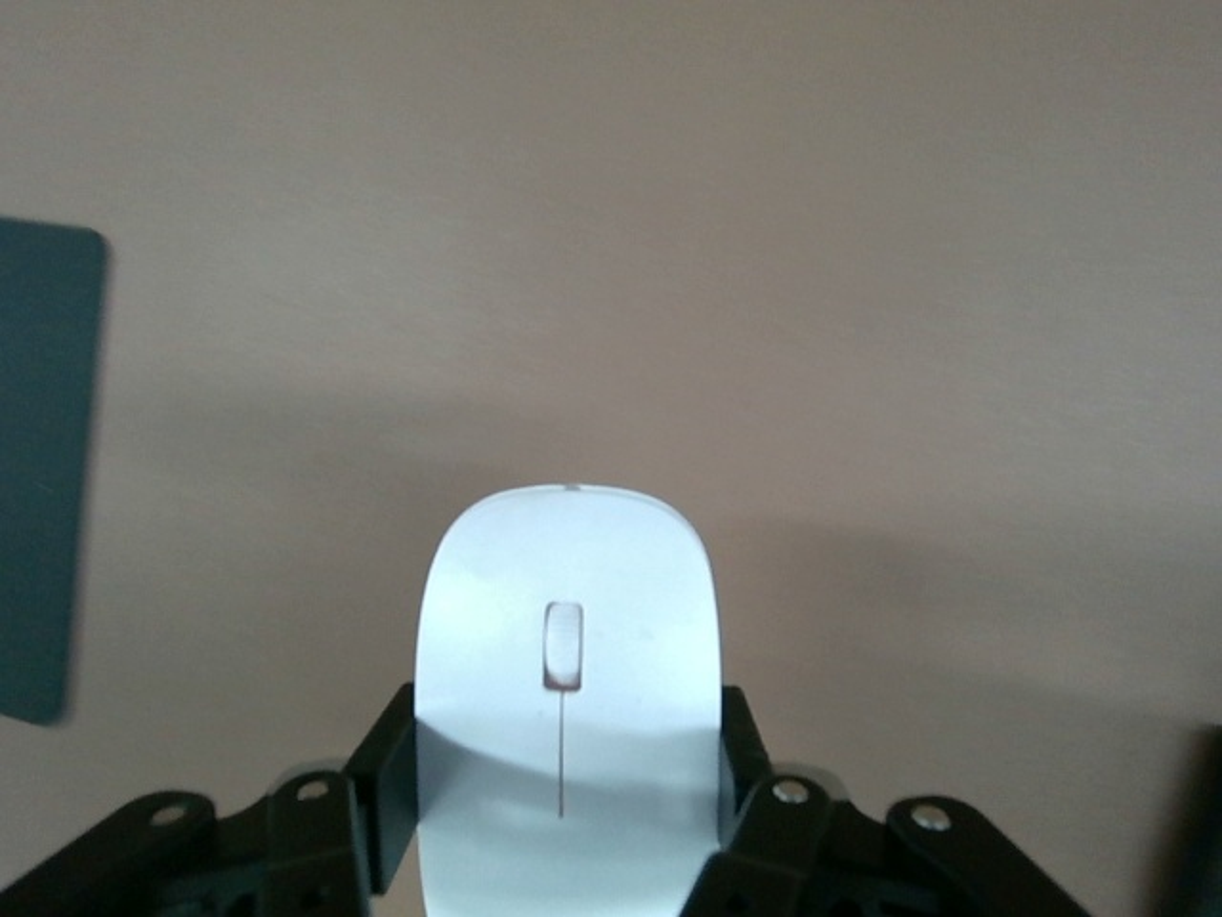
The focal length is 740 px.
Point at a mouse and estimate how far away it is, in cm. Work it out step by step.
Position in the image: (569, 640)
Endpoints: (417, 701), (718, 701)
Apparent size = 718 − 417 = 301 px
Actual size ≈ 5.3 cm
Distance from the camera = focal length × actual size ÷ apparent size = 740 × 5.3 ÷ 301 = 13.0 cm
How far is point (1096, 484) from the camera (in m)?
0.232
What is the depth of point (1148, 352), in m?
0.228
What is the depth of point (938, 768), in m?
0.246
